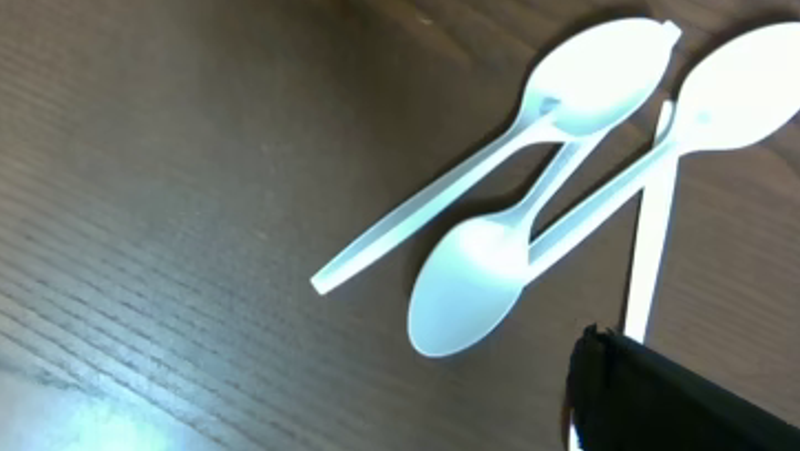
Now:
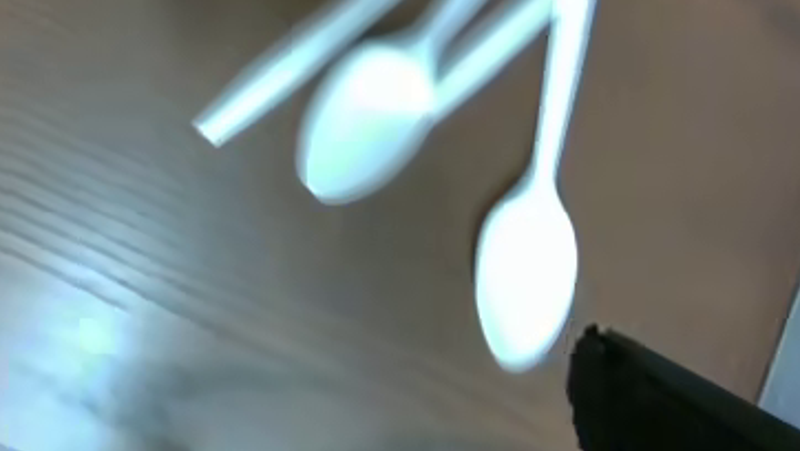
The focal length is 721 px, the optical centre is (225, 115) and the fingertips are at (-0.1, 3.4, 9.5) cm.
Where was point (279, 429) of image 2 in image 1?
out of view
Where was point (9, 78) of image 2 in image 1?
[139, 222]
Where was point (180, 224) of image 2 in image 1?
[285, 369]
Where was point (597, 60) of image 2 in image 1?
[683, 237]
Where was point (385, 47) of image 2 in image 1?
[488, 217]
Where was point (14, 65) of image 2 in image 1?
[145, 210]
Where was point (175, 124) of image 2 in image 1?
[289, 275]
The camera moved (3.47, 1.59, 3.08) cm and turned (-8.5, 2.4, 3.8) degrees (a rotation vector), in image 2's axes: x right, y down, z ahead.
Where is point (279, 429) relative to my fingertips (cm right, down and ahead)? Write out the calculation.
In image 1: out of view, so can't triangulate
Depth by eye ≈ 28.2 cm
Right of the camera = (x − centre x) × depth ÷ focal length = (279 − 225) × 28.2 ÷ 721 = 2.1 cm
Down from the camera = (y − centre y) × depth ÷ focal length = (429 − 115) × 28.2 ÷ 721 = 12.3 cm
From the fingertips = (right, down, depth) − fingertips = (2.1, 12.3, 28.2) − (-0.1, 3.4, 9.5) = (2.2, 8.9, 18.7) cm
Would closing now pinch that exact spot? no
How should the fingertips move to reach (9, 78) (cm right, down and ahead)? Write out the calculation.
In image 1: (139, 222)
Lens distortion: small
Without the rotation = (139, 222) rotated by (8.5, -2.4, -3.8) degrees = (113, 121)
Shift in x = 113 − 9 = 104 px
Pixels from centre = 113 − 225 = -112 px
Depth = (focal length × move right − pixels from centre × move ahead) ÷ shift = (721 × 3.47 − (-112) × 3.08) ÷ 104 = (2501.87 − (-344.96)) ÷ 104 = 2846.83 ÷ 104 = 27.4 cm
Right of the camera = (x − centre x) × depth ÷ focal length = (9 − 225) × 27.4 ÷ 721 = -8.2 cm
Down from the camera = (y − centre y) × depth ÷ focal length = (78 − 115) × 27.4 ÷ 721 = -1.4 cm
From the fingertips = (right, down, depth) − fingertips = (-8.2, -1.4, 27.4) − (-0.1, 3.4, 9.5) = (-8.1, -4.8, 17.9) cm
Would closing now pinch that exact spot? no
